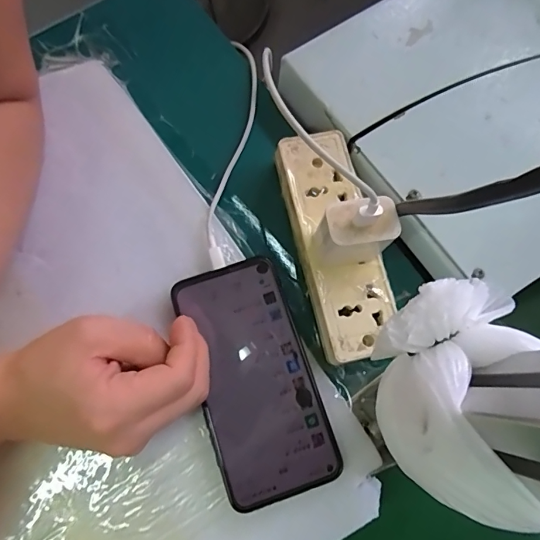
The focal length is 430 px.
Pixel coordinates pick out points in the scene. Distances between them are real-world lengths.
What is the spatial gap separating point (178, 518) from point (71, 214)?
22.7 cm

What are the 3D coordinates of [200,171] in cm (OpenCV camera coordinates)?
(-5.6, -7.9, 34.7)

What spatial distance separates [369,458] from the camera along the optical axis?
28.0 centimetres

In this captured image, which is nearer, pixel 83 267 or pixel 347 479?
pixel 347 479

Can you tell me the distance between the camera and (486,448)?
15.2 centimetres

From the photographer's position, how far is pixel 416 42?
354 millimetres

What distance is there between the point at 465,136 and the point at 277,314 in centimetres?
20.9

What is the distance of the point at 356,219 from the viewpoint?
0.26 m

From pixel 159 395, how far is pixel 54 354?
0.06m

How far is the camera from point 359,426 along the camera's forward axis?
0.29 m

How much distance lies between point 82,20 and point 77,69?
5.4 cm

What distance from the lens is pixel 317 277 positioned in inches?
11.69

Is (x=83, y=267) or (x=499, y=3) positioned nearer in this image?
(x=83, y=267)

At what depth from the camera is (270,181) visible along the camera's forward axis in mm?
358

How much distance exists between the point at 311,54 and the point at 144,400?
0.28m

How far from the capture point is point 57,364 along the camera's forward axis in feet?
0.75

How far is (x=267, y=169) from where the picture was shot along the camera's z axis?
358mm

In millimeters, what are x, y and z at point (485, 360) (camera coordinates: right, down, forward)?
(91, 38, 183)

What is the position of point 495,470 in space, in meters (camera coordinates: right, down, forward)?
(0.078, 0.069, 0.149)

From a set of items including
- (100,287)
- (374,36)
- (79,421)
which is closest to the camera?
(79,421)

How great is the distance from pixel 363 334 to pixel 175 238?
152 mm

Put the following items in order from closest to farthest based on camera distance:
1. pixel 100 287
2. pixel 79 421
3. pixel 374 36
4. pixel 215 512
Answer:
pixel 79 421 → pixel 215 512 → pixel 100 287 → pixel 374 36

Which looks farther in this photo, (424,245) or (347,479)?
(424,245)
